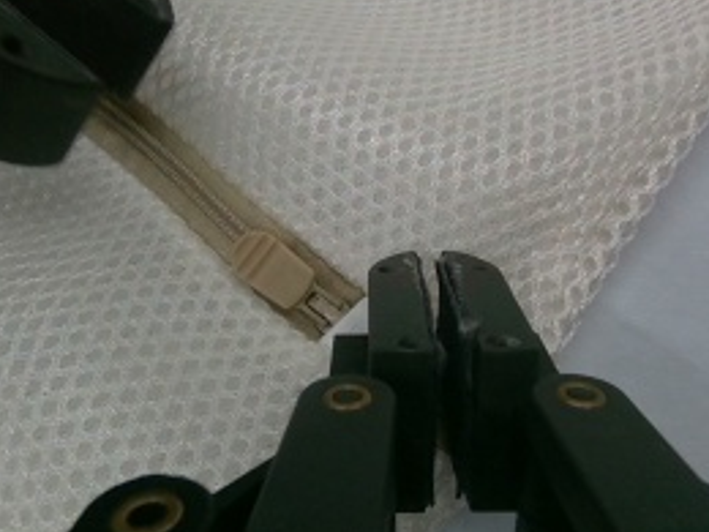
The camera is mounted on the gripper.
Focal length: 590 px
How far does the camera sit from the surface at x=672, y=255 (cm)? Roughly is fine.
11 cm
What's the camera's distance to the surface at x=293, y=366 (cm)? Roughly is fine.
10 cm
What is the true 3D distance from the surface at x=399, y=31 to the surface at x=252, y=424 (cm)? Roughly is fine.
9 cm
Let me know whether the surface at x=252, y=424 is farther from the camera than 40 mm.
Yes
